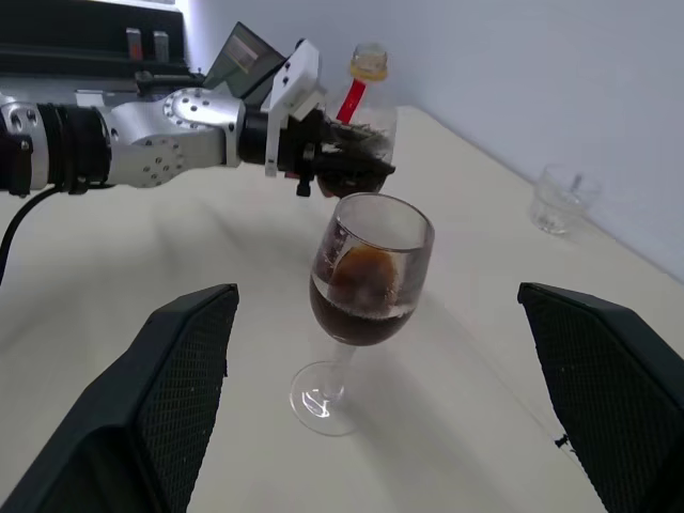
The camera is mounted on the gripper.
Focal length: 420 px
What's the camera depth reading for the dark drink at (358,317)? (Unit: centimetres)

23.1 cm

From the camera's point of view, which is nearer: the spot at pixel (80,119) or the spot at pixel (578,392)?

the spot at pixel (578,392)

what is distance of the spot at pixel (637,375) to the camera
(Unit: centimetres)

6.5 cm

Check whether the spot at pixel (473,345) lies at a greater depth than the spot at pixel (600,465).

yes

Please verify whether the lens is less than 9.3 cm from the spot at pixel (622,357).

yes

